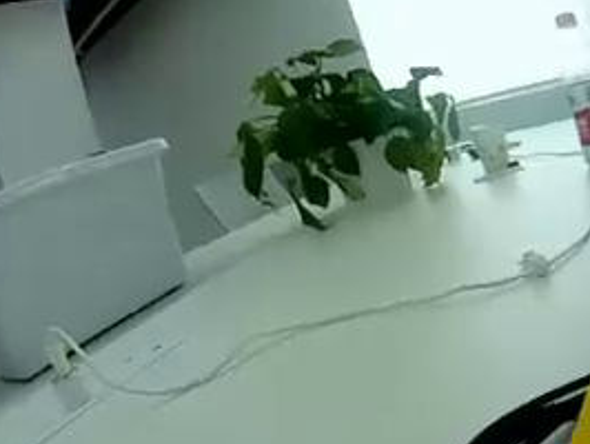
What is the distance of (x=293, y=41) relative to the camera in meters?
2.75

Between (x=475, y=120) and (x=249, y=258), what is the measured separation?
1818 mm

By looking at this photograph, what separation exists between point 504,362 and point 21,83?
309.3 cm

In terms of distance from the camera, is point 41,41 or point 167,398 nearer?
point 167,398

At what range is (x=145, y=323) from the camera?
0.60m

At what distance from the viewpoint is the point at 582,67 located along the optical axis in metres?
0.52

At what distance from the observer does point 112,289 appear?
653 mm

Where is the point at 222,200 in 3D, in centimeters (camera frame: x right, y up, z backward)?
(-22.5, 6.8, -145.1)

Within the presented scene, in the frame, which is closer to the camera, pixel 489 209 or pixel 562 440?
pixel 562 440

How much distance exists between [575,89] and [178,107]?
3279mm

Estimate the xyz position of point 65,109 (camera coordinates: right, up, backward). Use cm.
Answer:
(-149.9, 75.9, -272.9)

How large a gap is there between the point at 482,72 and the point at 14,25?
2871 millimetres

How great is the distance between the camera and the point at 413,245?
506 millimetres

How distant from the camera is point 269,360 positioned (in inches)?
13.09

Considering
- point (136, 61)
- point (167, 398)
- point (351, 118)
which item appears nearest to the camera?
point (167, 398)

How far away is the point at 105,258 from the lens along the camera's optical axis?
2.120 feet

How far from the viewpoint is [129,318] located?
0.67 meters

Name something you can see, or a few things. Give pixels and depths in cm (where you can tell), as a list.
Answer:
- potted plant (331, 120): 77.8 cm
- thin white cord (342, 318)
